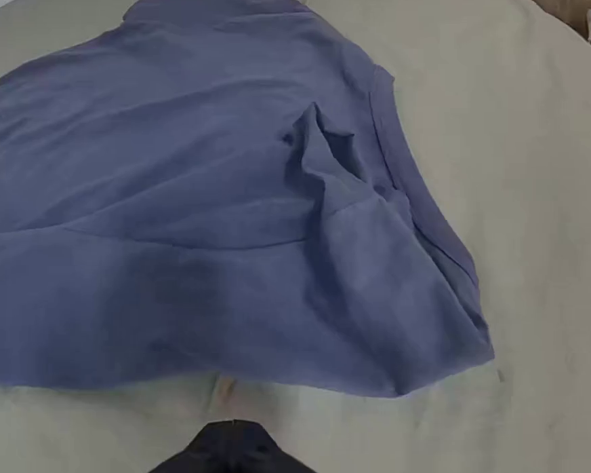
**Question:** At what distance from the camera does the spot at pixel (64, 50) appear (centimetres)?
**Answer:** 38.7 centimetres.

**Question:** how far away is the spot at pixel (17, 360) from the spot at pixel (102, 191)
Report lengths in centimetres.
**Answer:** 11.7 centimetres.

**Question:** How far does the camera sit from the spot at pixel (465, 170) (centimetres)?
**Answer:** 24.0 centimetres.

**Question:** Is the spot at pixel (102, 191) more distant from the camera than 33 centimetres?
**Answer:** Nope.

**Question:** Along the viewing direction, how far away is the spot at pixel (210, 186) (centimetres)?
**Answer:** 21.9 centimetres.

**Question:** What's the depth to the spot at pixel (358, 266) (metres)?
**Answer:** 0.182 metres.

